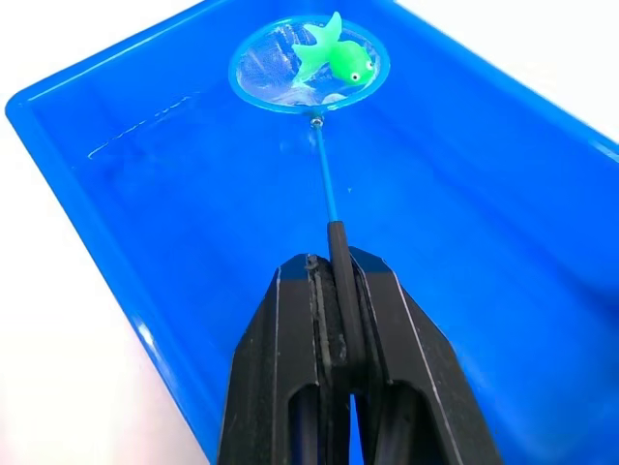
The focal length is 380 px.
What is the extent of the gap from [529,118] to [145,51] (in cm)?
20.3

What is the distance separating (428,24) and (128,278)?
0.602 ft

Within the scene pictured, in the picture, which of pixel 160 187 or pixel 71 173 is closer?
pixel 71 173

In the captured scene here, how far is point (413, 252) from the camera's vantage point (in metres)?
0.201

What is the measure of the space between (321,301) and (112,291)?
0.313 ft

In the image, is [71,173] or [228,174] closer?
[71,173]

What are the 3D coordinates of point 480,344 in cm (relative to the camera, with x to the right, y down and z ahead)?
(8.1, 5.4, 17.7)

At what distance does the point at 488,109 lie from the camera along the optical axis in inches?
7.33

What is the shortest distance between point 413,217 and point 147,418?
0.553ft

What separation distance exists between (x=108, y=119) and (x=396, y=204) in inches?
7.04

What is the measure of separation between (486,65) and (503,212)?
2.97 inches

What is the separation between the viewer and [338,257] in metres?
0.078

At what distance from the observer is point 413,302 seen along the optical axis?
0.220ft

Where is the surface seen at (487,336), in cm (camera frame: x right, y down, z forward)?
(8.5, 5.1, 17.8)

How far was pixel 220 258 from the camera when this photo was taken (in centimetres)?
20.4

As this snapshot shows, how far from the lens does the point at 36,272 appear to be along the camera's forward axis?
0.214 m

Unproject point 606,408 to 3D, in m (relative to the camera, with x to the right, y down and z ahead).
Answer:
(0.129, 0.077, 0.161)

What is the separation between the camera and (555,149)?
6.64 inches

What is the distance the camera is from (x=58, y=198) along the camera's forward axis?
156 millimetres

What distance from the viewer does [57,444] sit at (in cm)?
17.6
